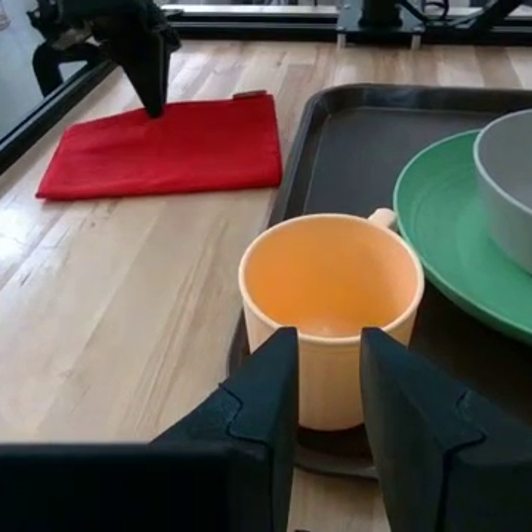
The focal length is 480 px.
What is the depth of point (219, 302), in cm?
33.8
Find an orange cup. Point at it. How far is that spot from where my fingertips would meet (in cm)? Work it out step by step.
Where the fingertips would meet: pixel (336, 354), depth ≈ 11.0 cm
Orange cup: pixel (328, 266), depth ≈ 26.8 cm
Forward = object depth - fingertip depth = 26.8 - 11.0 = 15.8 cm
Right of the fingertips ≈ 1.0 cm
Down from the fingertips ≈ -2.1 cm
Distance = √(forward² + right² + down²) = √(15.8² + 1.0² + (-2.1)²) = 16.0 cm
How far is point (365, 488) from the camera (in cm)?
24.2
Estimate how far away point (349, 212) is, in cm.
40.3
